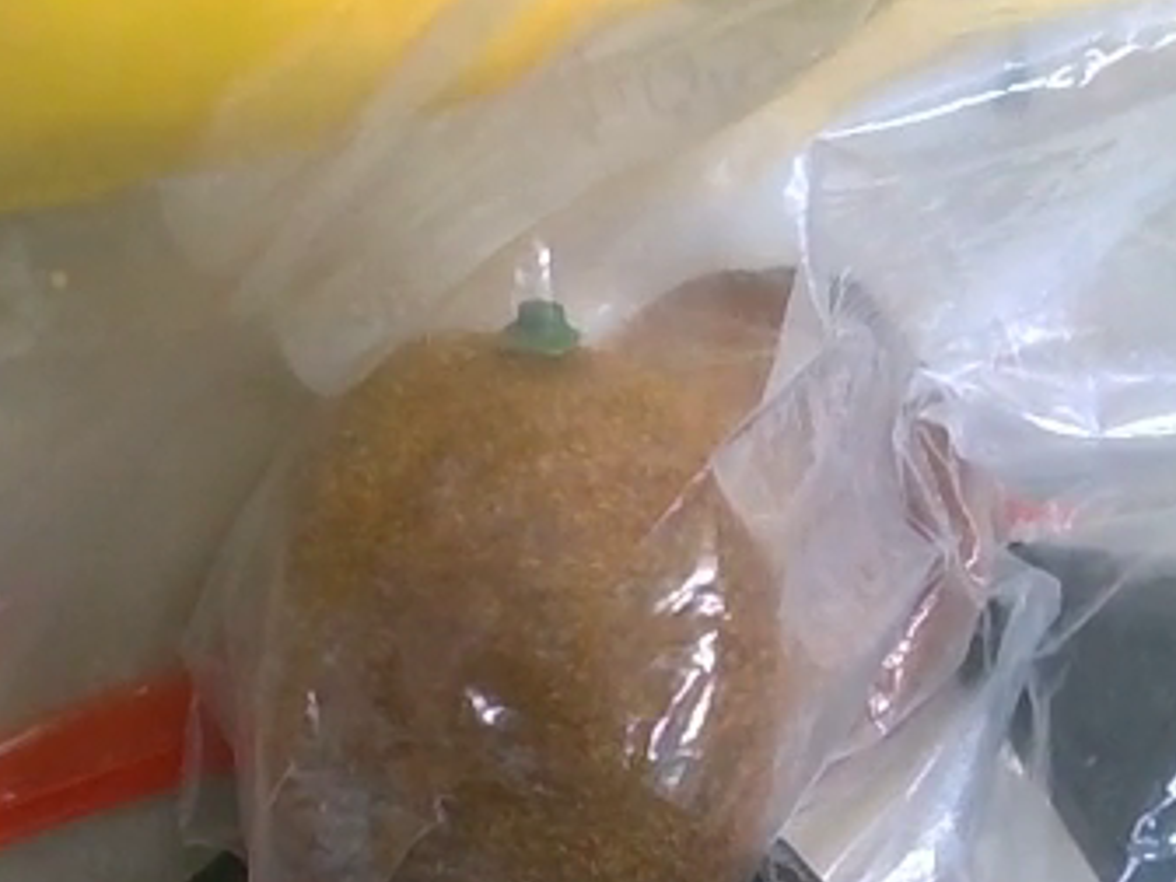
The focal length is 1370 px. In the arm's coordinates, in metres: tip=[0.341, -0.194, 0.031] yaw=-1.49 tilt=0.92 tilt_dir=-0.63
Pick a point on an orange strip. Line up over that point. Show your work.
Orange strip: pixel (106, 754)
Where the gripper would land: (413, 796)
Offset right in the image: about -0.037 m
Offset up in the image: about 0.013 m
Image right, in the arm's axes = (cos(yaw), sin(yaw)) = (cos(-1.49), sin(-1.49)) = (0.081, -0.997)
Image up, in the arm's axes = (-sin(yaw), cos(yaw)) = (0.997, 0.081)
Move = offset right * image right + offset up * image up = -0.037 * (0.081, -0.997) + 0.013 * (0.997, 0.081) = (0.010, 0.038) m
Goal = tip + move = (0.341, -0.194) + (0.010, 0.038) = (0.351, -0.156) m
Length of the move = sqrt(0.010^2 + 0.038^2) = 0.039 m
Lined up before moving (within 0.02 m)? 0.039 >= 0.02, so no
